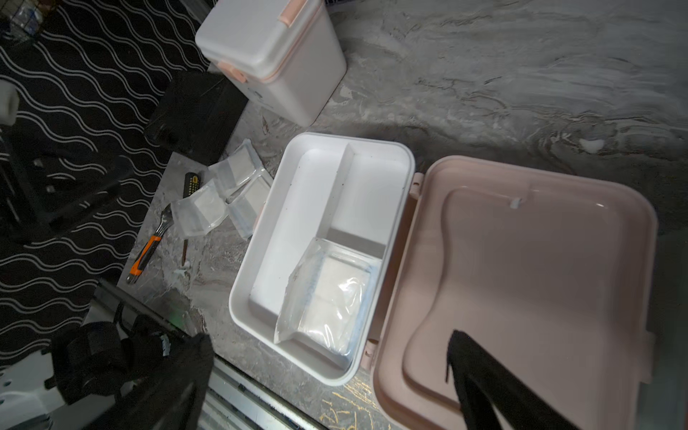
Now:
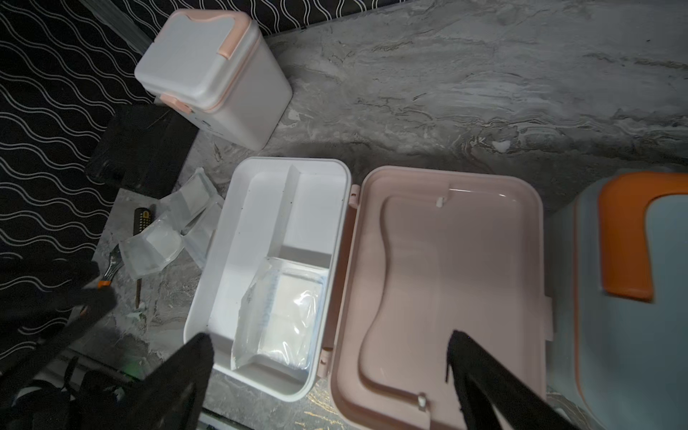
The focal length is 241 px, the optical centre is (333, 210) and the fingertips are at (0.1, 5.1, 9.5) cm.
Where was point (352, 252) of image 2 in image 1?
[407, 246]
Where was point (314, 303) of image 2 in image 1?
[360, 292]
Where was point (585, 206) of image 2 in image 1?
out of view
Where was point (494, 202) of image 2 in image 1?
[587, 211]
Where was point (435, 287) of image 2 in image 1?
[498, 299]
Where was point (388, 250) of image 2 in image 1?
[447, 250]
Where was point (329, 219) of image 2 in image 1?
[386, 206]
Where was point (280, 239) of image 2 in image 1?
[329, 221]
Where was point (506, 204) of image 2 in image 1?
[604, 216]
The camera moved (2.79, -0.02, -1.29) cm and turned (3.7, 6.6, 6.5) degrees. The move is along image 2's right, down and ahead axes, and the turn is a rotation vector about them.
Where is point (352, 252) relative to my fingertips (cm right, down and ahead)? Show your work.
Match in image 1: (407, 246)
Lens distortion: small
Without the rotation = (407, 246) rotated by (-3.7, -6.6, -6.5) degrees = (383, 254)
Shift in x = 383 - 352 = 31 px
Pixels from centre = 383 - 333 = 50 px
Depth = (focal length * move right - pixels from centre * move ahead) / shift = (241 * 2.79 - 50 * (-1.29)) / 31 = (672.39 - (-64.5)) / 31 = 736.89 / 31 = 23.8 cm
Right of the camera ≈ 1.8 cm
Down from the camera ≈ 3.8 cm
From the fingertips = (right, down, depth) - fingertips = (1.8, 3.8, 23.8) - (0.1, 5.1, 9.5) = (1.7, -1.3, 14.3) cm
If I closed now, would that point be between the fingertips? no
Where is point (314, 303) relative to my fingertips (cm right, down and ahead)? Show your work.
Match in image 1: (360, 292)
Lens distortion: small
Without the rotation = (360, 292) rotated by (-3.7, -6.6, -6.5) degrees = (343, 307)
Shift in x = 343 - 314 = 29 px
Pixels from centre = 343 - 333 = 10 px
Depth = (focal length * move right - pixels from centre * move ahead) / shift = (241 * 2.79 - 10 * (-1.29)) / 29 = (672.39 - (-12.9)) / 29 = 685.29 / 29 = 23.6 cm
Right of the camera ≈ -1.8 cm
Down from the camera ≈ 8.5 cm
From the fingertips = (right, down, depth) - fingertips = (-1.8, 8.5, 23.6) - (0.1, 5.1, 9.5) = (-1.9, 3.4, 14.1) cm
If I closed now, would that point be between the fingertips? no
